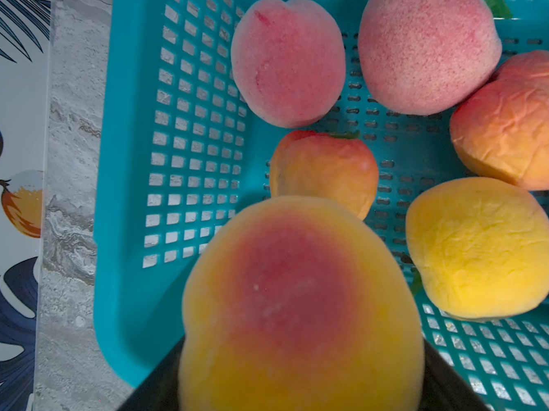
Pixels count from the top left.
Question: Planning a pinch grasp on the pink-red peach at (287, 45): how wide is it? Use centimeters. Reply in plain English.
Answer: To fit around the pink-red peach at (287, 45), the fingers should spread 6.9 cm.

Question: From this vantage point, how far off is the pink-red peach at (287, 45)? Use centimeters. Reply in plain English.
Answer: The camera is separated from the pink-red peach at (287, 45) by 15.4 cm.

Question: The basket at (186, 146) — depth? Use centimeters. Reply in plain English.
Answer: The distance from the camera to the basket at (186, 146) comes out to 17.6 cm.

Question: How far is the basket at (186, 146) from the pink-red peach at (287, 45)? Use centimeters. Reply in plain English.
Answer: Going straight from the basket at (186, 146) to the pink-red peach at (287, 45) covers 8.5 cm.

